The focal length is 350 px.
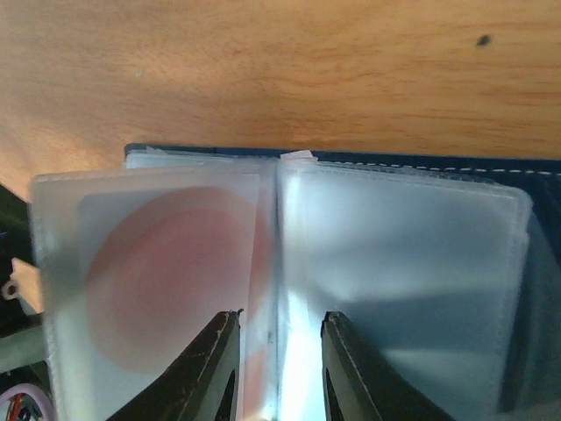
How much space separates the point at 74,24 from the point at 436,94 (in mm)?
177

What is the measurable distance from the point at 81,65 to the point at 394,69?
0.160m

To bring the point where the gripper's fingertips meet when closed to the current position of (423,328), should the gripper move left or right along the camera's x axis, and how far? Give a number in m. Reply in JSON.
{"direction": "right", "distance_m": 0.033}

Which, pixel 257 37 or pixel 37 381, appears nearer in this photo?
pixel 257 37

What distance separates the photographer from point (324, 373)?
0.301ft

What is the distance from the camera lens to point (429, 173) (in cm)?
7.8

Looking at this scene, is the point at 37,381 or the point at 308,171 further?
the point at 37,381

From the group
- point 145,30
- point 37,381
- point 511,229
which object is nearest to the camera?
point 511,229

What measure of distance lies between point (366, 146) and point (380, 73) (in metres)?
0.018

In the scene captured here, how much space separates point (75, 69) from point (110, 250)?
139mm

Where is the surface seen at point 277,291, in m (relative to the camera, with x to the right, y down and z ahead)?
(0.000, 0.026, 0.106)

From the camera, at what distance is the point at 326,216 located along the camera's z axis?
0.090 m

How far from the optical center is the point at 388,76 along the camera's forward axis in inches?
3.28

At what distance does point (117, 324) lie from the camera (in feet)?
0.297

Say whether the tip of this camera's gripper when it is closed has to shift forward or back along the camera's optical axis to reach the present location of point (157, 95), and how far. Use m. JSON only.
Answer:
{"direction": "forward", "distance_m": 0.044}

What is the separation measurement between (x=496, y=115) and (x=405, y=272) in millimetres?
39

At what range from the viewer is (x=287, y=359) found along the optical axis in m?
0.111

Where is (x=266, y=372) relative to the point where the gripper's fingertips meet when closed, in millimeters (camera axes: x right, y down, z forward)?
(-4, 21, 19)

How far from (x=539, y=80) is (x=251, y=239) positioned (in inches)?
2.98

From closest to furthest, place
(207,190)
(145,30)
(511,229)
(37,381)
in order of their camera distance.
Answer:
(511,229) < (207,190) < (145,30) < (37,381)

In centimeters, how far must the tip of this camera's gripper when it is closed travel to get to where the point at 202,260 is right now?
2.9

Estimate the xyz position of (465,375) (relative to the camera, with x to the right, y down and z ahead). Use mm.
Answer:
(42, 37, 76)

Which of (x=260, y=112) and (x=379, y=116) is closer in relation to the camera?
(x=379, y=116)

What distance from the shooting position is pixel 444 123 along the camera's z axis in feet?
0.255

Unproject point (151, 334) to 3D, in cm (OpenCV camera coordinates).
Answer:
(-3.6, 3.6, 9.6)

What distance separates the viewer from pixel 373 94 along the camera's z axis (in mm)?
86

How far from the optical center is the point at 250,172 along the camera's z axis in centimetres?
9.7
